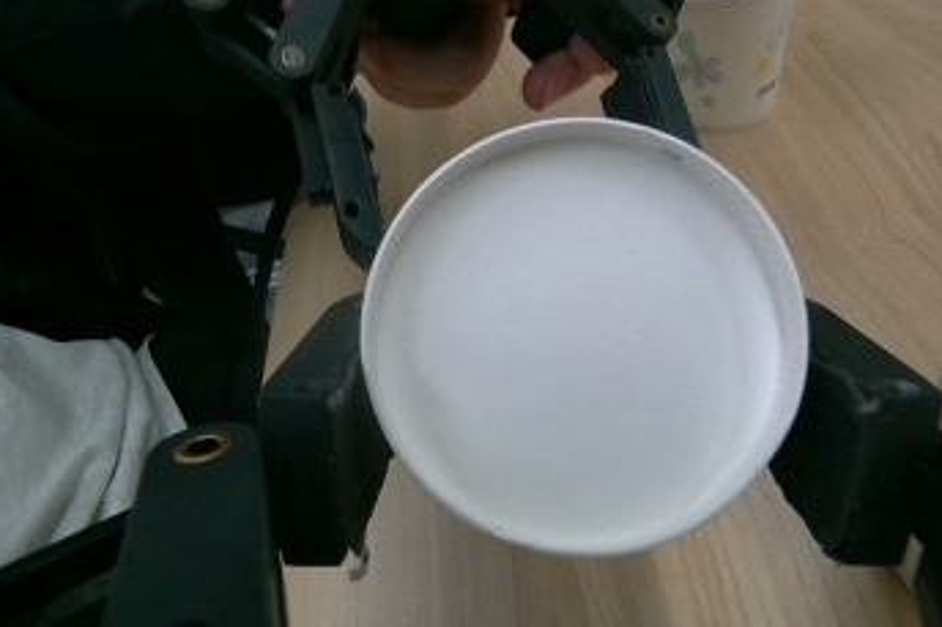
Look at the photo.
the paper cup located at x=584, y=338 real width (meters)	0.054
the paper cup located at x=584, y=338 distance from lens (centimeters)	7.5
